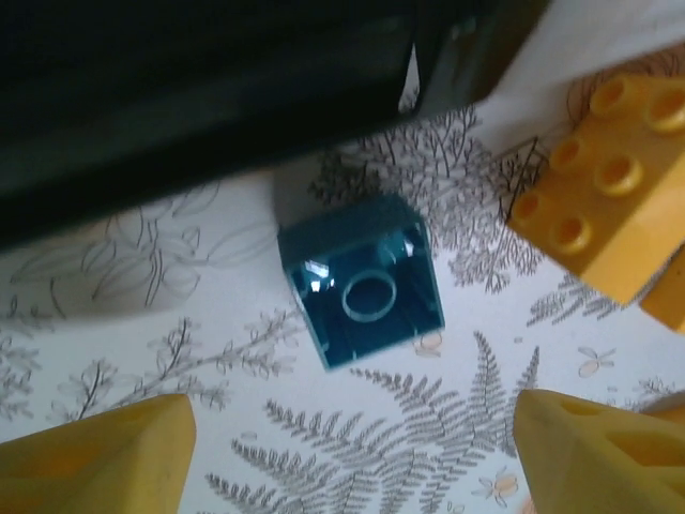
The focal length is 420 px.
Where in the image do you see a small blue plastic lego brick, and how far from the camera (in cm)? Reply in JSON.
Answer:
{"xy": [362, 281], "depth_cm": 9.8}

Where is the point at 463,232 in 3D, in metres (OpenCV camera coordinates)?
(0.034, -0.007, 0.120)

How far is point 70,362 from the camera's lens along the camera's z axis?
0.111m

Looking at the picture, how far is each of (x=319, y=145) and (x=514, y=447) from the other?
164mm

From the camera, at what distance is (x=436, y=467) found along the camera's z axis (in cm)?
17.0

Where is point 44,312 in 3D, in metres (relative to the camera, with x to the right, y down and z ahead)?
(-0.076, 0.014, 0.103)

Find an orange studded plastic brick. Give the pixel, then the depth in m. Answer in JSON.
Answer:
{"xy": [605, 198], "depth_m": 0.094}

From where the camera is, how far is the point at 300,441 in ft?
0.476

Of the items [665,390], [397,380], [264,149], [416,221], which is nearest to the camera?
[264,149]

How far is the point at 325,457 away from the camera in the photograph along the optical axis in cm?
15.2

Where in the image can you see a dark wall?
[193,86]

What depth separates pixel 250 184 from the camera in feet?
0.328

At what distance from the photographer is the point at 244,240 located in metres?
0.106

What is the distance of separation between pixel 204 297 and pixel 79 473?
55 mm

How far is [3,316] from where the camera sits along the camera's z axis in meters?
0.102

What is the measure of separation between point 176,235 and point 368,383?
78mm

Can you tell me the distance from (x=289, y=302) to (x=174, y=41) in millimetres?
80

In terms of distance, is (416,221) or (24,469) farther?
(416,221)

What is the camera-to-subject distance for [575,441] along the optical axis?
6.8 centimetres

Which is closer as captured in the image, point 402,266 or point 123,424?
point 123,424
